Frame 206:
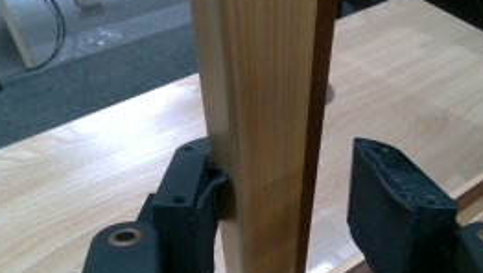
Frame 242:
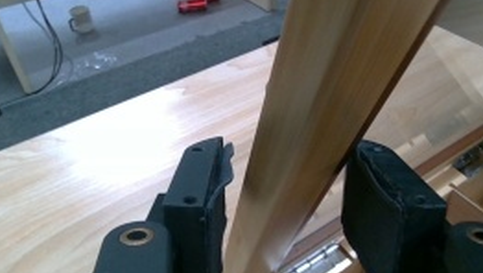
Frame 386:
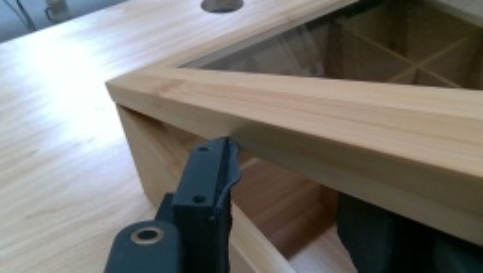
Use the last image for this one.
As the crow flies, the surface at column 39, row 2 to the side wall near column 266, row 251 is 229.2 cm.
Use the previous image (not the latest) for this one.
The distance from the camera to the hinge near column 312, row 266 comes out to 20.0 cm.
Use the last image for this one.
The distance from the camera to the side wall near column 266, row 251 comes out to 14.4 cm.
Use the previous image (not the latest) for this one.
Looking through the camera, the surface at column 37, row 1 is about 138.4 cm away.
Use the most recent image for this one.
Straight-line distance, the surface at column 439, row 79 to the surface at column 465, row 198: 17.6 cm.
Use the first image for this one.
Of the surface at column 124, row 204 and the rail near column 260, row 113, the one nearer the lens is the rail near column 260, row 113.
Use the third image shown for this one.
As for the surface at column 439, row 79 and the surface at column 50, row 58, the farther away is the surface at column 50, row 58.
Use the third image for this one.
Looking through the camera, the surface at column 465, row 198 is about 6.3 cm away.
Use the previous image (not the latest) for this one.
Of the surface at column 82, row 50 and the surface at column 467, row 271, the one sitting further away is the surface at column 82, row 50.
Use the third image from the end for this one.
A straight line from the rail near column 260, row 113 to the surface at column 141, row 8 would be 189.5 cm long.
